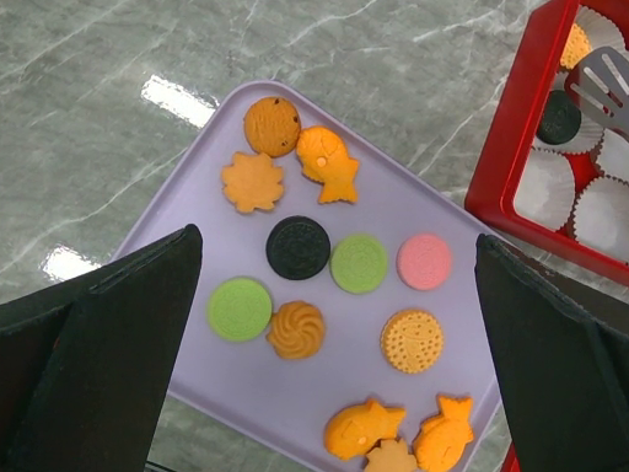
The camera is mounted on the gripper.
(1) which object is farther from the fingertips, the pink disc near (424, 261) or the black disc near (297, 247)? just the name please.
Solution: the pink disc
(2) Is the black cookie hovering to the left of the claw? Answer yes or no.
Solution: no
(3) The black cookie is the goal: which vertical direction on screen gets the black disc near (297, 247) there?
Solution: up
